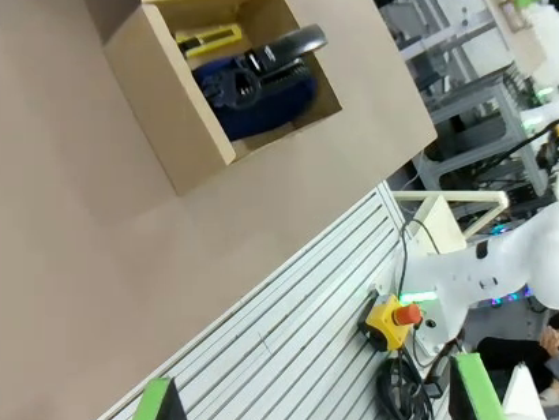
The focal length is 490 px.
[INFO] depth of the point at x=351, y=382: 0.825 m
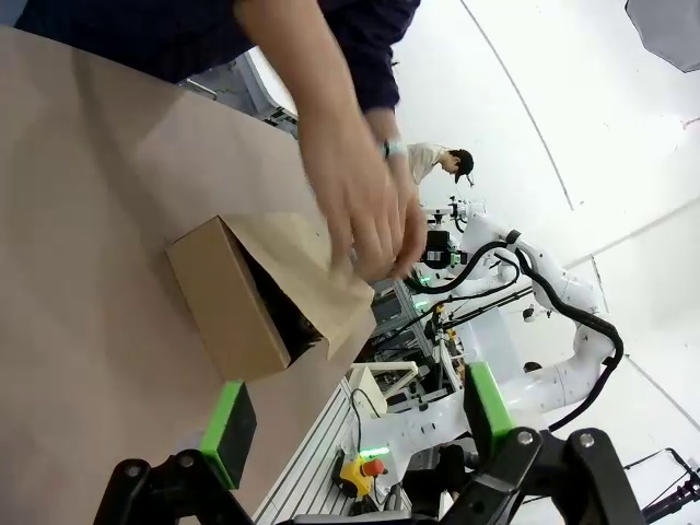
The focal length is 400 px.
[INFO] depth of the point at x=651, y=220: 3.373 m
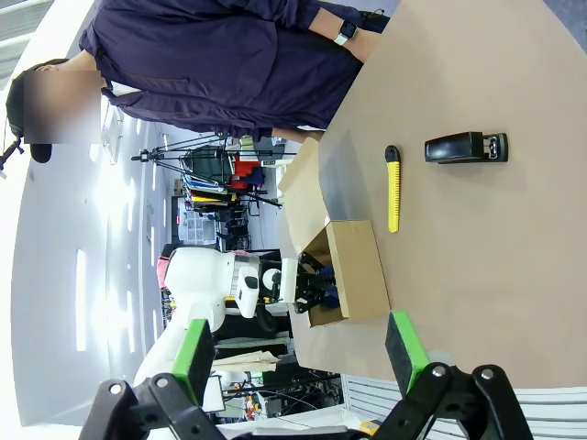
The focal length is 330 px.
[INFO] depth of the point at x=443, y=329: 0.436 m
